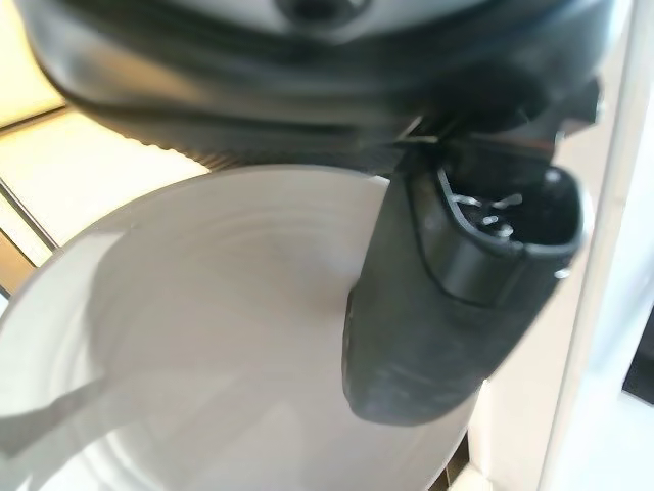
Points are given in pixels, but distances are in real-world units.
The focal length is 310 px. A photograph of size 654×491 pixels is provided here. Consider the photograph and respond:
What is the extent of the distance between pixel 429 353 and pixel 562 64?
0.07 m

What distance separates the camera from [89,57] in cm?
4.8

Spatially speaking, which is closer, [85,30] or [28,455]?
[85,30]

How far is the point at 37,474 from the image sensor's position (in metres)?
0.08

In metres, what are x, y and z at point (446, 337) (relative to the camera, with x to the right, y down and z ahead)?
(0.022, 0.016, 0.064)

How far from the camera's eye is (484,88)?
0.171ft

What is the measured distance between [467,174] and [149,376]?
130mm

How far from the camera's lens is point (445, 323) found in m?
0.06

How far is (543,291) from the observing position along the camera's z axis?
5.7cm

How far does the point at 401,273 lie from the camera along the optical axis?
0.06 m

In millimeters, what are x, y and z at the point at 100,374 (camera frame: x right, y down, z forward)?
(-76, 36, 99)

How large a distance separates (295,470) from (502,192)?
0.16 meters

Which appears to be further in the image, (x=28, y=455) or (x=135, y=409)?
(x=135, y=409)

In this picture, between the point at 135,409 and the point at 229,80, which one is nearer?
the point at 229,80

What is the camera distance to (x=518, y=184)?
0.202ft

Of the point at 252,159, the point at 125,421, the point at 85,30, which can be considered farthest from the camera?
the point at 125,421

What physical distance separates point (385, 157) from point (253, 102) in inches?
1.28

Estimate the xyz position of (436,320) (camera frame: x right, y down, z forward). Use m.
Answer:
(0.019, 0.012, 0.062)

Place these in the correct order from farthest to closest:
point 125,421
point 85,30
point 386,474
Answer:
1. point 386,474
2. point 125,421
3. point 85,30

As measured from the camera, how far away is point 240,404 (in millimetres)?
143

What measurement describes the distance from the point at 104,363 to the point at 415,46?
0.12 metres

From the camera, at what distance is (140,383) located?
0.12 meters

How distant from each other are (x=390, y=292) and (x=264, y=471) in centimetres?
13.3
